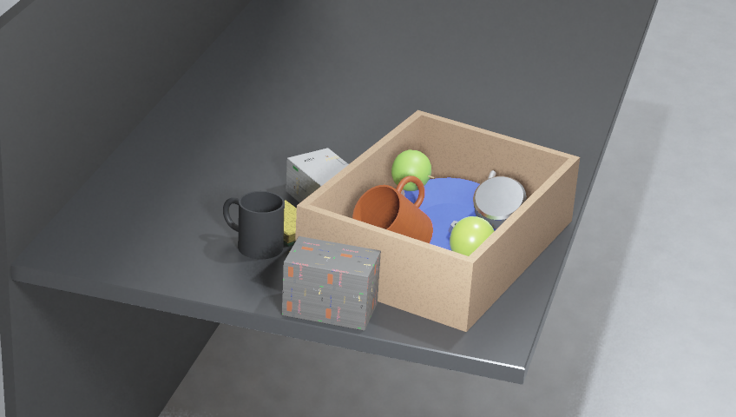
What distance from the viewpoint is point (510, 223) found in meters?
2.59

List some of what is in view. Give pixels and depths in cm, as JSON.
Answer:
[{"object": "can", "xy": [498, 199], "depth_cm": 272.4}]

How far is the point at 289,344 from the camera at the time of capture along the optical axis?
12.294ft

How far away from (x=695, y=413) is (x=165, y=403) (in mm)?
1112

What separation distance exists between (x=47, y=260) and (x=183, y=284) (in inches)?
8.78

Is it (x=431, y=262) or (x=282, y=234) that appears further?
(x=282, y=234)

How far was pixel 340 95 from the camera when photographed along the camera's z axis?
3226 mm

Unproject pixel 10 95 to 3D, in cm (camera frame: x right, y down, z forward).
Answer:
(-52.9, -16.7, 253.2)

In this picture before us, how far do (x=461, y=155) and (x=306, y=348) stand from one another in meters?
0.97

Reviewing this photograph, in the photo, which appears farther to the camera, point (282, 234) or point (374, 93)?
point (374, 93)

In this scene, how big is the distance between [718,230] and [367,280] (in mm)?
2003

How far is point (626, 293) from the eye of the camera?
13.147ft

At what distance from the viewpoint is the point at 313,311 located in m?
2.54

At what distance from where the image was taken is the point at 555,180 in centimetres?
272.2

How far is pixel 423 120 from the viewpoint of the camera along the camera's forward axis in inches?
114.26

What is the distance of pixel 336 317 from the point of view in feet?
8.31

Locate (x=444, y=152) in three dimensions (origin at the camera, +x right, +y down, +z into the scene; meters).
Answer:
(0.131, -0.095, 2.908)

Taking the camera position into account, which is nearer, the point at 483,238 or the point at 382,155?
the point at 483,238
